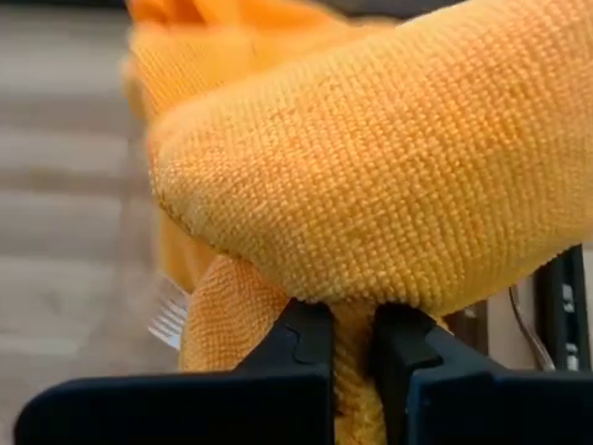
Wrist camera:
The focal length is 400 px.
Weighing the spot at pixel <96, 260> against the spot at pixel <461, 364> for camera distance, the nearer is the spot at pixel <461, 364>.
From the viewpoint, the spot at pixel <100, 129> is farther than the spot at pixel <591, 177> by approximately nineteen centimetres.
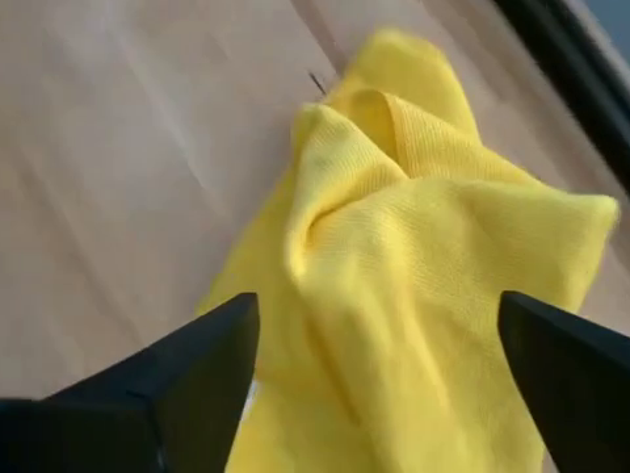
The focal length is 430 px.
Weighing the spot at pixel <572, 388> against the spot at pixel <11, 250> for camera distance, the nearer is the spot at pixel <572, 388>.
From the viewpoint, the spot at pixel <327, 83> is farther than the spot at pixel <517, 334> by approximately thirteen centimetres.
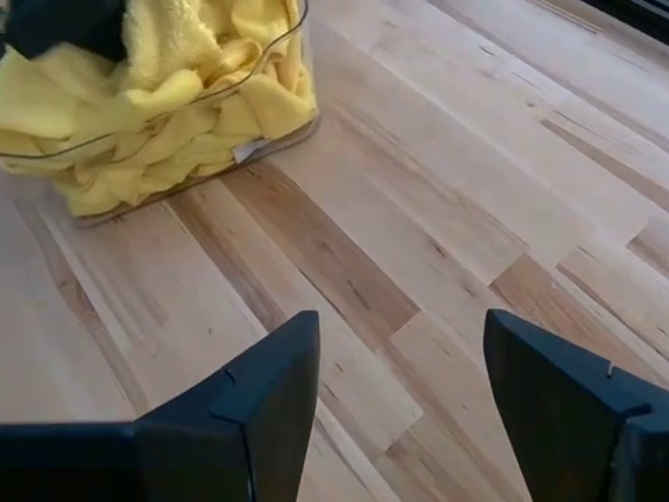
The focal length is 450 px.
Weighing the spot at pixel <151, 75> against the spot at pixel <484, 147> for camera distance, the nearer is the spot at pixel <151, 75>.
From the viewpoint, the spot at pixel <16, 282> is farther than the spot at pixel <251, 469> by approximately thirty-one centimetres.
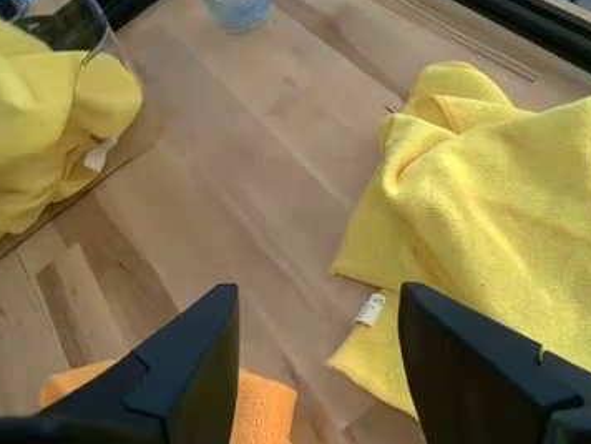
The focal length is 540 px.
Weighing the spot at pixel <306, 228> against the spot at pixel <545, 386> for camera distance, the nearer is the spot at pixel <545, 386>.
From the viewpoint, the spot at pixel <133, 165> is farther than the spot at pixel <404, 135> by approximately eleven centimetres.
